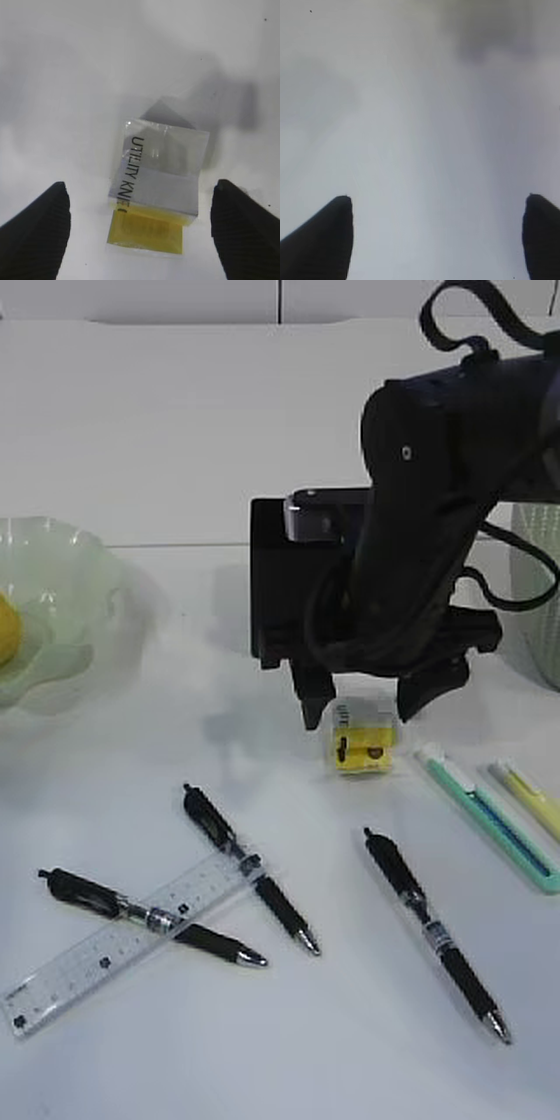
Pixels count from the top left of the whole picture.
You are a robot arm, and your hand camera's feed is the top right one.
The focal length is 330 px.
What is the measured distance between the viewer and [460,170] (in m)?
0.303

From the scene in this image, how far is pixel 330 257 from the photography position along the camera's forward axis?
0.099 metres

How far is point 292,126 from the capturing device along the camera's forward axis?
30.5cm

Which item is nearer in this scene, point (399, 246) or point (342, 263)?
point (342, 263)

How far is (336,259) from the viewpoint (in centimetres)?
10.4

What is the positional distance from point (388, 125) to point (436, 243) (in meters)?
0.120

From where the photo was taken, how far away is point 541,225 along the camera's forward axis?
0.328 feet

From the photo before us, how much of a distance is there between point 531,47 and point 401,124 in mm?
137

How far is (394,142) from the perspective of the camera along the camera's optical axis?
0.303m

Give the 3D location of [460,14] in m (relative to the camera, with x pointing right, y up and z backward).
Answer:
(0.036, 0.113, -0.291)

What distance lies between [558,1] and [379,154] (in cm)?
21.2

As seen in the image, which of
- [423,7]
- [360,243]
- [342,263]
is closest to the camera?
[342,263]

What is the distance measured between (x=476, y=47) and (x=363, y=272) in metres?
0.234

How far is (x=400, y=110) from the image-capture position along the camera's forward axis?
30.1cm

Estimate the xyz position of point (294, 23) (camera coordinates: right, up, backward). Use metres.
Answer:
(-0.112, 0.104, -0.297)

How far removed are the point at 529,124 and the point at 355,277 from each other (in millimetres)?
216

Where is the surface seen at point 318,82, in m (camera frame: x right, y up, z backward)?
(-0.092, 0.052, -0.301)

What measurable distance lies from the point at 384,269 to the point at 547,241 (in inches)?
9.69

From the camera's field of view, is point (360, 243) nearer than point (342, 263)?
No

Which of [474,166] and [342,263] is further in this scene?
[474,166]

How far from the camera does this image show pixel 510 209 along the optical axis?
0.305 m

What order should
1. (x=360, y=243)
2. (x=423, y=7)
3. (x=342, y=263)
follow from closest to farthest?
(x=342, y=263) → (x=423, y=7) → (x=360, y=243)

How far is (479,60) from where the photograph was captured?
294 mm
